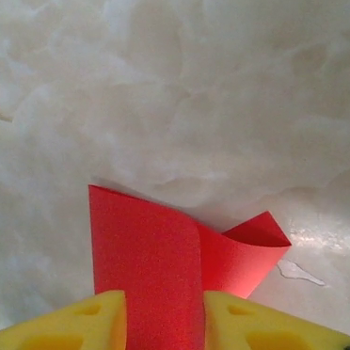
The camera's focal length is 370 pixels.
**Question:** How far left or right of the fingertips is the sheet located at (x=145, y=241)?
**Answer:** 0.008 m left

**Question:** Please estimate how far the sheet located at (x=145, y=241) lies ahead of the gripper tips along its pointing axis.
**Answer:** 0.056 m

